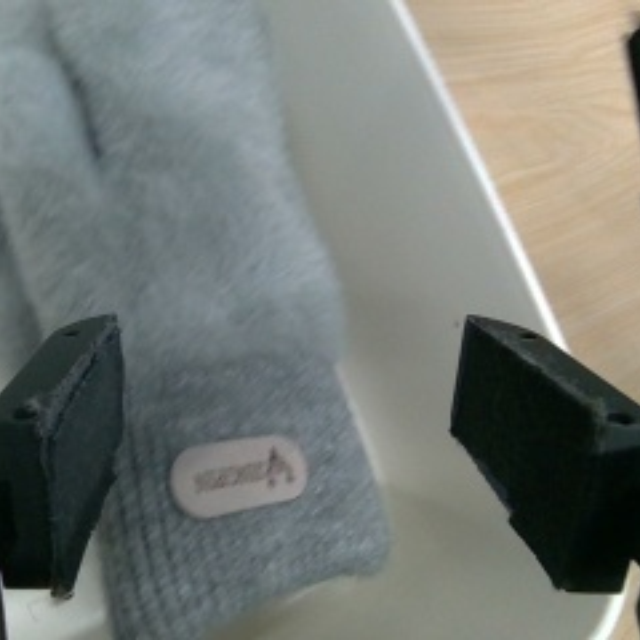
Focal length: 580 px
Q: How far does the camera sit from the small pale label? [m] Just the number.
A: 0.136
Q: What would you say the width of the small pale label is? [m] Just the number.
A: 0.015
